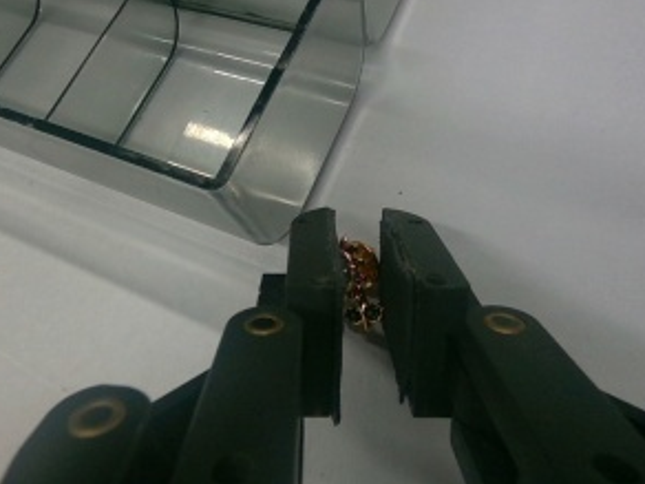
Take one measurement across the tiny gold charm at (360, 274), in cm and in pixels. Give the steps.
Actual size ≈ 1.8 cm
Edge pixels: (358, 240), (365, 333)
Size in the image = √((365 - 358)² + (333 - 240)²) = 93 px
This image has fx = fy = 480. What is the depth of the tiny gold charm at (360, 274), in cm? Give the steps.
Distance from the camera = focal length · actual size / size in the image = 480 · 1.8 / 93 = 9.3 cm
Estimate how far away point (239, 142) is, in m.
0.08
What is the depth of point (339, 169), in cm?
12.7
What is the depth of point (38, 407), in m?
0.12
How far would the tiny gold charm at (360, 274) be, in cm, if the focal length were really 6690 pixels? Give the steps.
Distance from the camera = focal length · actual size / size in the image = 6690 · 1.8 / 93 = 129.5 cm
